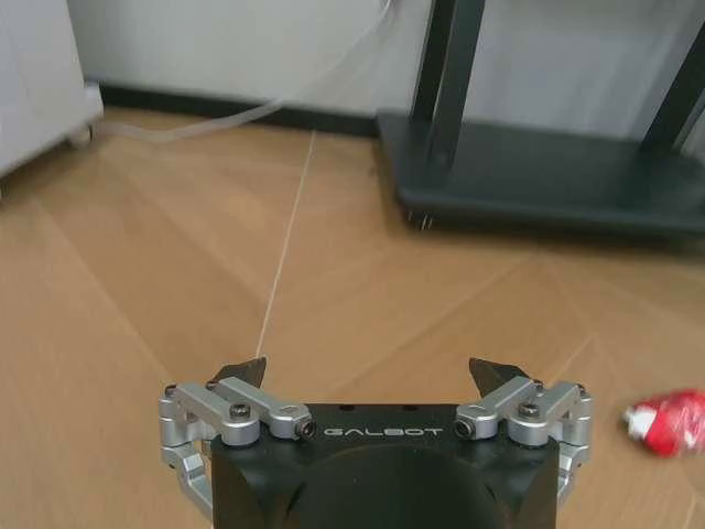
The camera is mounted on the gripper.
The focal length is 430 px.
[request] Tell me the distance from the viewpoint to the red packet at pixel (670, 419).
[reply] approx. 40.2 cm
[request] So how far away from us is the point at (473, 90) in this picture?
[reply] approx. 95.4 cm
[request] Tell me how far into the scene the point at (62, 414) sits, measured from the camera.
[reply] approx. 36.5 cm
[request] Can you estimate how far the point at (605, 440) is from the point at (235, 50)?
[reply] approx. 95.2 cm
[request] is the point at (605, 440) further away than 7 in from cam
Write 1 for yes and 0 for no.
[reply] 1
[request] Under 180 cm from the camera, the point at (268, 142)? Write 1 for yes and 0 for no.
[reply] 1
